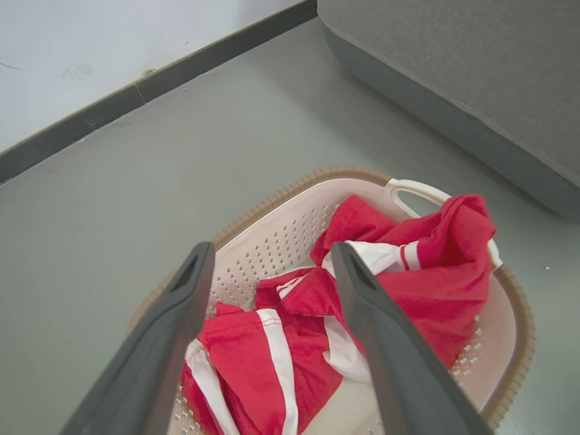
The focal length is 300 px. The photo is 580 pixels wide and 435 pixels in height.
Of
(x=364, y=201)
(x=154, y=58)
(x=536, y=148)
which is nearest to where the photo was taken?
(x=364, y=201)

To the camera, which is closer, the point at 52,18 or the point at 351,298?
the point at 351,298

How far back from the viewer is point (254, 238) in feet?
1.027

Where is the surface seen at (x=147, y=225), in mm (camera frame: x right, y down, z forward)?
(-235, 14, 474)

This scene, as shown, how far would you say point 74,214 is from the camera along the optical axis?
48.5 centimetres

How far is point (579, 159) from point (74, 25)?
2.378 feet

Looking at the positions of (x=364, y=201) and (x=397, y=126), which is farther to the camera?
(x=397, y=126)

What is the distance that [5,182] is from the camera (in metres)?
0.519

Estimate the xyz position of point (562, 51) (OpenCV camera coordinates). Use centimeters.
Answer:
(26.6, -16.3, 28.5)

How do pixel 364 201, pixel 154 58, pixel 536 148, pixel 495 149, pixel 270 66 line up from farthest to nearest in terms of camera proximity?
pixel 270 66, pixel 154 58, pixel 495 149, pixel 536 148, pixel 364 201

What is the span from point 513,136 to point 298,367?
0.376m

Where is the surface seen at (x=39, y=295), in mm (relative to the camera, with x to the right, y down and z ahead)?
(-382, 118, 416)

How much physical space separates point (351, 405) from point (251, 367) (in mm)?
150

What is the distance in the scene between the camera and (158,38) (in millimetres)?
554

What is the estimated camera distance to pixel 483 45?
33.7cm

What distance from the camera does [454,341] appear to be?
0.262m

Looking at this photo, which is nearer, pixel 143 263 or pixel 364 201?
pixel 364 201

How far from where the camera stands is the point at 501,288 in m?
0.245

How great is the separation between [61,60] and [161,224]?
0.327 m

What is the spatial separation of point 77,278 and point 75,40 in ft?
1.284

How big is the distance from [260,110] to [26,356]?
0.562 meters

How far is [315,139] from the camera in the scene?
1.849ft

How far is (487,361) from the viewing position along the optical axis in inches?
9.22
